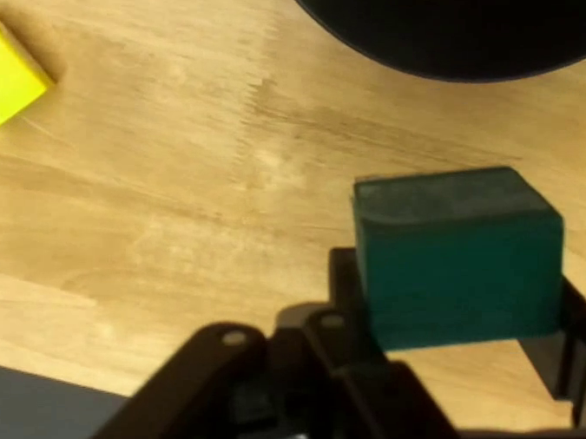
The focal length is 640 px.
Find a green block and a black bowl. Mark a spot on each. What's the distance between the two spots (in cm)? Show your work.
Green block: pixel (457, 231), depth ≈ 12.6 cm
Black bowl: pixel (516, 20), depth ≈ 24.0 cm
Difference across the image ≈ 9.2 cm
Depth difference = 24.0 - 12.6 = 11.4 cm
Straight-line distance = sqrt(difference across the image^2 + depth difference^2) = sqrt(9.2^2 + 11.4^2) = 14.6 cm
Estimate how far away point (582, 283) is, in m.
0.34
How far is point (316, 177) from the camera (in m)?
0.32
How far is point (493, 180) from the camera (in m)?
0.15
